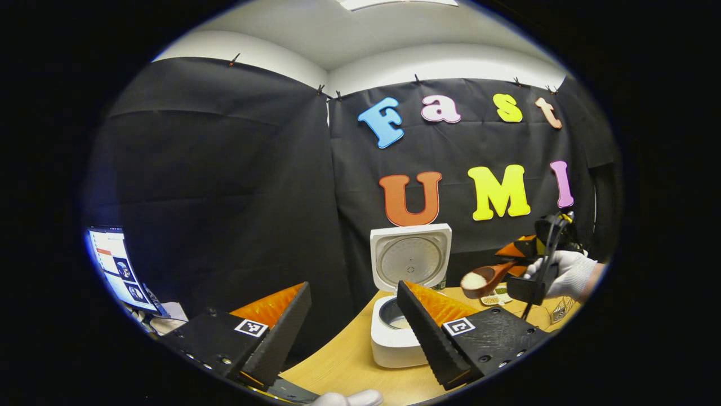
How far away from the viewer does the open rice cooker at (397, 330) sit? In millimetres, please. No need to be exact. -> 311mm
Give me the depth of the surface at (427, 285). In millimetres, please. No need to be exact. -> 494mm
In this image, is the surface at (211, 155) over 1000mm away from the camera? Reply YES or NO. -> NO
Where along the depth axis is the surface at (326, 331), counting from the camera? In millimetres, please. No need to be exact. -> 736mm
